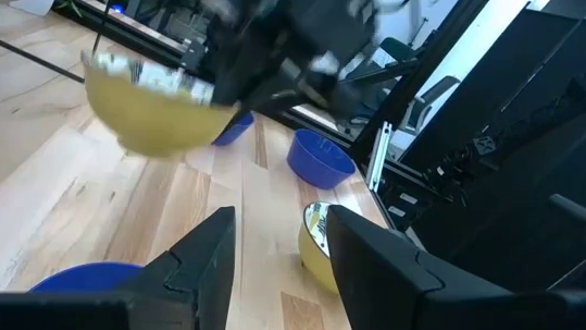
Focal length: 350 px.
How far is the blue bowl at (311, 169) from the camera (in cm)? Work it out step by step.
Actual span ≈ 10.2 cm
Edge pixels: (292, 144), (345, 179)
Span in the image = √((345 − 292)² + (179 − 144)²) = 64 px
Distance = focal length × actual span ÷ span in the image = 350 × 10.2 ÷ 64 = 55.8 cm
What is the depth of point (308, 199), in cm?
52.7
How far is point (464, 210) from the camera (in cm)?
241.3
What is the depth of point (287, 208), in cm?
47.7
